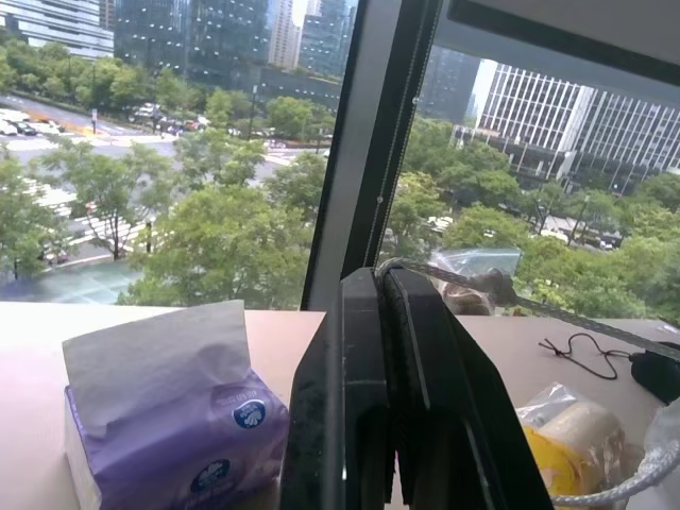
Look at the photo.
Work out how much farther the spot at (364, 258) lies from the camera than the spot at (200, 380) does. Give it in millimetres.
approximately 561 millimeters
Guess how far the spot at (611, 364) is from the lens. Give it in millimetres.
approximately 575 millimeters
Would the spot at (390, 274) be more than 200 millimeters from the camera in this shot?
nope
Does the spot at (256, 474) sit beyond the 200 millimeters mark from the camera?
yep
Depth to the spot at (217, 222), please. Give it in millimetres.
approximately 940 millimeters
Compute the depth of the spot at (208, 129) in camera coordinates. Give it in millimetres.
approximately 876 millimeters
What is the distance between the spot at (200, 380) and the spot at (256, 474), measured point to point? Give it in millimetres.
approximately 74 millimeters
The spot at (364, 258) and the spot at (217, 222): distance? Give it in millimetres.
approximately 350 millimeters
